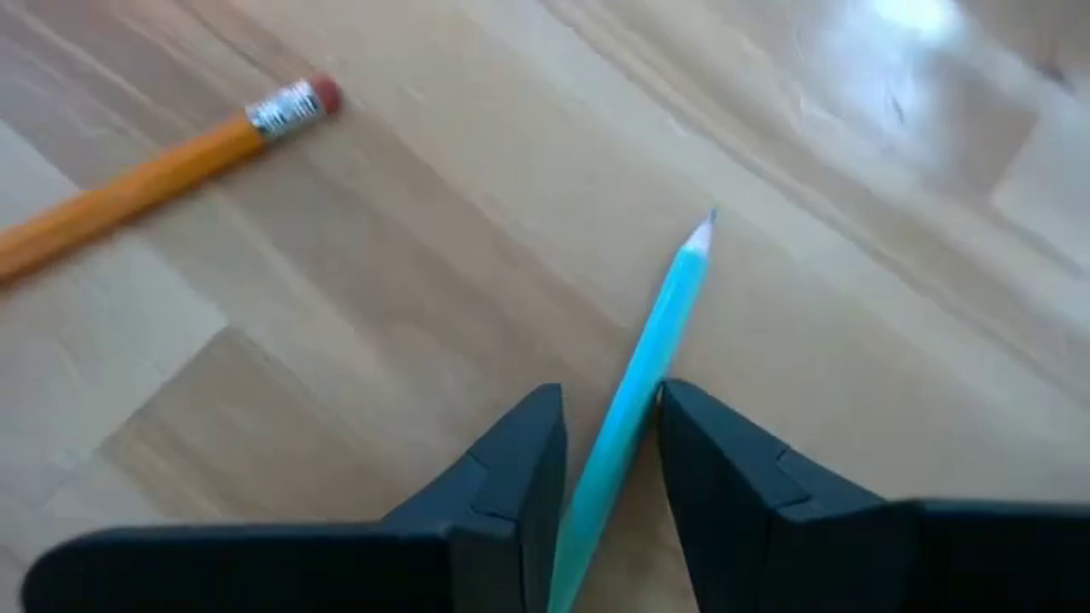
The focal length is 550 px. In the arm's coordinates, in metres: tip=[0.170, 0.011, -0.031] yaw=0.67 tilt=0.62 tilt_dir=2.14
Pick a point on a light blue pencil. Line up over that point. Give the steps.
Light blue pencil: at (656, 343)
Where the gripper would land: (608, 401)
Error right in the picture ≈ 0.007 m
Error up in the picture ≈ 0.009 m
Picture right, in the arm's axes = (cos(yaw), sin(yaw)) = (cos(0.67), sin(0.67)) = (0.784, 0.621)
Picture up, in the arm's axes = (-sin(yaw), cos(yaw)) = (-0.621, 0.784)
Move = error right × picture right + error up × picture up = 0.007 × (0.784, 0.621) + 0.009 × (-0.621, 0.784) = (0.000, 0.011) m
Goal = tip + move = (0.170, 0.011) + (0.000, 0.011) = (0.170, 0.022) m
Length of the move = √(0.000² + 0.011²) = 0.011 m
Lined up already (within 0.02 m)? 0.011 < 0.02, so yes
